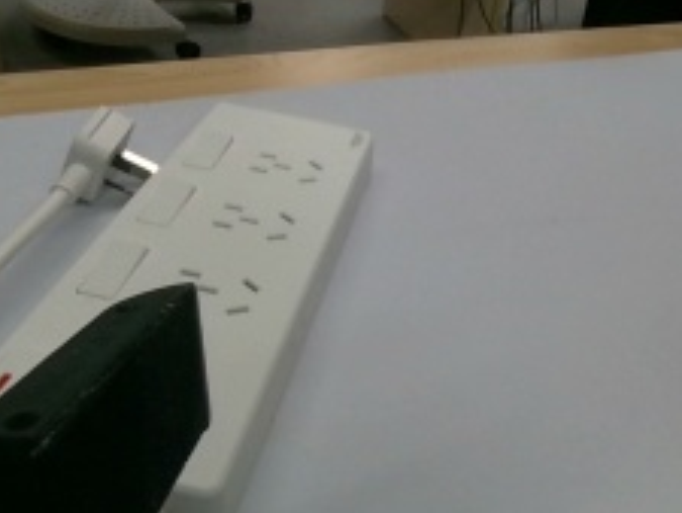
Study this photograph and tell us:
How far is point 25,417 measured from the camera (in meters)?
0.069

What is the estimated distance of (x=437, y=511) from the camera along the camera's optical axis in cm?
21.2

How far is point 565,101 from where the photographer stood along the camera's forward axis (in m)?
0.448

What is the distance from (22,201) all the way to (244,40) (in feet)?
5.743

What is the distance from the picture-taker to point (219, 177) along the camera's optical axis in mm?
304

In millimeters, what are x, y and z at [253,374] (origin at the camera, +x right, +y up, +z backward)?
(-28, -39, -221)

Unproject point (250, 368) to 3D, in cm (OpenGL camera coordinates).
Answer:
(-2.9, -3.7, -22.2)

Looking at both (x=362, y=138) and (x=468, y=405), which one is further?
(x=362, y=138)

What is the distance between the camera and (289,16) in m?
2.122

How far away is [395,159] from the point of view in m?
0.375

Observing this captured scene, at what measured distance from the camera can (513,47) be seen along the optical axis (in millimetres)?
571

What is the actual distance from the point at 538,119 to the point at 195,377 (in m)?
0.376

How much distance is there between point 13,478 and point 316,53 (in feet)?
1.620

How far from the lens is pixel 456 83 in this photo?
45.6cm

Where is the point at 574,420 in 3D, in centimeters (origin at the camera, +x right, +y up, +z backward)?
(8.9, -6.3, -24.2)

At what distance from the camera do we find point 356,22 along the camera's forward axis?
83.83 inches

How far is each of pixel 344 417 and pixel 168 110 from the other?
235 millimetres

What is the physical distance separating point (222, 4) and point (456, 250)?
1.970 m

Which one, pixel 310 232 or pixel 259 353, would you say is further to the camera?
pixel 310 232

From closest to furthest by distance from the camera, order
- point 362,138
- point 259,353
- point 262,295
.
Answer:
point 259,353
point 262,295
point 362,138

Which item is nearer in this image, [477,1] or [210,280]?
[210,280]

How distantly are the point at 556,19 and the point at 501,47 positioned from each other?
55.05 inches

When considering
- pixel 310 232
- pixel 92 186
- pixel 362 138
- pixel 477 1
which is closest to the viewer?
pixel 310 232
